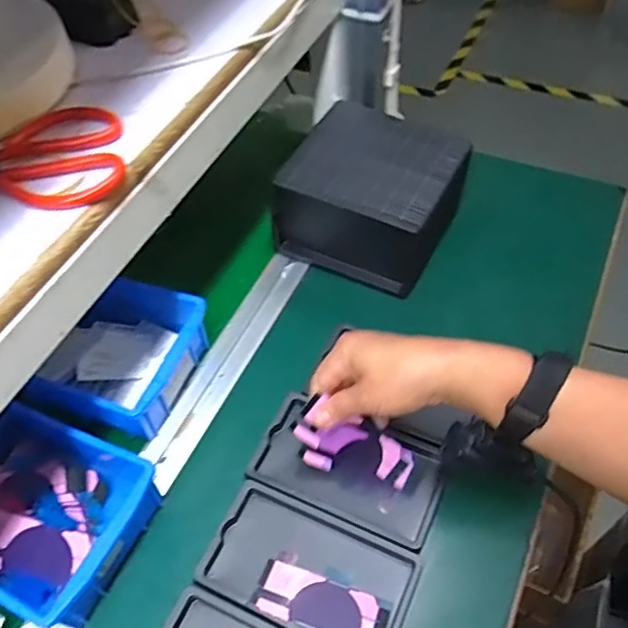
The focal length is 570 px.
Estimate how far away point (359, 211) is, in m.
0.571
